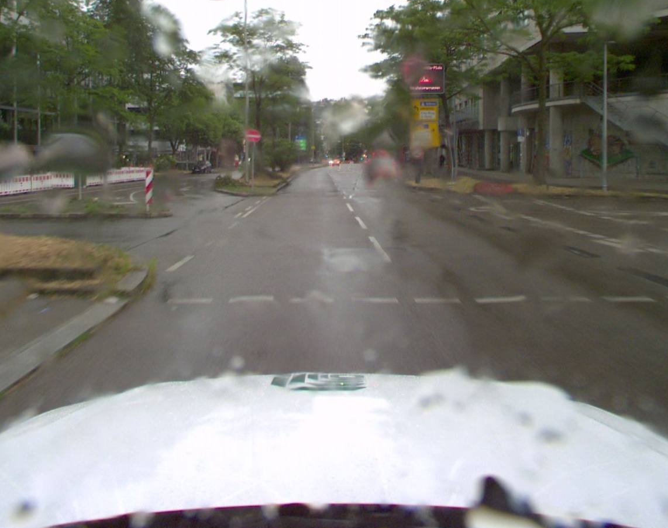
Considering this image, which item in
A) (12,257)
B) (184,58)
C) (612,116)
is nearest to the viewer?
(12,257)

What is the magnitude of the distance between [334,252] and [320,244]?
2.63ft

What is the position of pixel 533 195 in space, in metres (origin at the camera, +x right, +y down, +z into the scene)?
(8.05, -2.85, 23.35)

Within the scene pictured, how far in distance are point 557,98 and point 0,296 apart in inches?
1366

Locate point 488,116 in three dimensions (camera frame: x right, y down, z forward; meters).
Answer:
(14.91, -14.28, 54.49)

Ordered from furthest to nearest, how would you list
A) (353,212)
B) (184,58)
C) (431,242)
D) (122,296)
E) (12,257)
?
(184,58) > (353,212) > (431,242) > (12,257) > (122,296)

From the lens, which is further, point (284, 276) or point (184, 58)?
point (184, 58)

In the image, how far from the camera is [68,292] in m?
6.49

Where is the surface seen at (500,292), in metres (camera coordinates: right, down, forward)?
(1.89, 0.29, 6.78)

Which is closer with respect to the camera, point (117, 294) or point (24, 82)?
point (117, 294)

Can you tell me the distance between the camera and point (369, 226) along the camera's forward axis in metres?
13.5

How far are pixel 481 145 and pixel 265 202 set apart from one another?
4777 centimetres

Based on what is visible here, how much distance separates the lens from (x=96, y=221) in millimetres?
16714

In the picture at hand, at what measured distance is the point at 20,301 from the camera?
6.35 m

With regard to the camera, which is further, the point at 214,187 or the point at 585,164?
the point at 585,164

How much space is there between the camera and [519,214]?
1636 centimetres

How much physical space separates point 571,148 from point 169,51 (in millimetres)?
41593

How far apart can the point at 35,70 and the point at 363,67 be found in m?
23.4

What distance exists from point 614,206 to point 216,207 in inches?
512

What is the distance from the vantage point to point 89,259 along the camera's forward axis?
23.7ft

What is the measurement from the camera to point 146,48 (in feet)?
164

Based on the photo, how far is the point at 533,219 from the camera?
15196 mm

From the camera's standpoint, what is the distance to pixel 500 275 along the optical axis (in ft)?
25.9
